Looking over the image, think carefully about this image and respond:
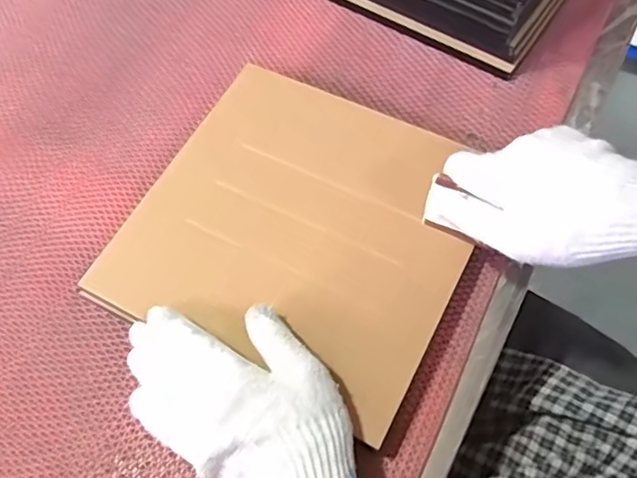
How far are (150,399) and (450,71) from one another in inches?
14.90

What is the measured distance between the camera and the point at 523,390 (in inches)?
20.42

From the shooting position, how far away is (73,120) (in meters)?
0.538

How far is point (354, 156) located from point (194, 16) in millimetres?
249

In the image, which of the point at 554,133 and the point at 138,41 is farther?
the point at 138,41

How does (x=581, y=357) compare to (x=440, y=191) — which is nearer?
(x=440, y=191)

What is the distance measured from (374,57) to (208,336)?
317 millimetres

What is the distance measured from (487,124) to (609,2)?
0.181 m

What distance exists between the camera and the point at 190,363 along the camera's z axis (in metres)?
0.383

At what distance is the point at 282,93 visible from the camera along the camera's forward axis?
0.502 metres

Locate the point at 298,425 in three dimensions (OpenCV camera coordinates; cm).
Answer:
(-1.2, 10.9, 35.0)

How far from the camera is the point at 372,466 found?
39.2 cm

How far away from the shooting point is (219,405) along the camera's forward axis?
0.362 metres

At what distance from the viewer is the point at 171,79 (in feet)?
1.828

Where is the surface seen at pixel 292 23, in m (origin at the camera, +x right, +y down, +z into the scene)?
(-0.026, -0.211, 0.586)

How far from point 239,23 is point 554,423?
46.6 centimetres

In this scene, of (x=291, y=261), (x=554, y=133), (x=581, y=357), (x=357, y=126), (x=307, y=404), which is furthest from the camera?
(x=581, y=357)

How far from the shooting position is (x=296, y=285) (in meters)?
0.430

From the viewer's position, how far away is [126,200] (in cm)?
51.2

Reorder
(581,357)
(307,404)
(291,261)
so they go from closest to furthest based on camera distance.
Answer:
1. (307,404)
2. (291,261)
3. (581,357)

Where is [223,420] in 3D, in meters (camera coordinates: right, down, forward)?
(-0.057, 0.109, 0.358)

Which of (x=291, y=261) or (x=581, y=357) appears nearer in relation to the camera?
(x=291, y=261)

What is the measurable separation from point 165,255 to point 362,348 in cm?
16.3
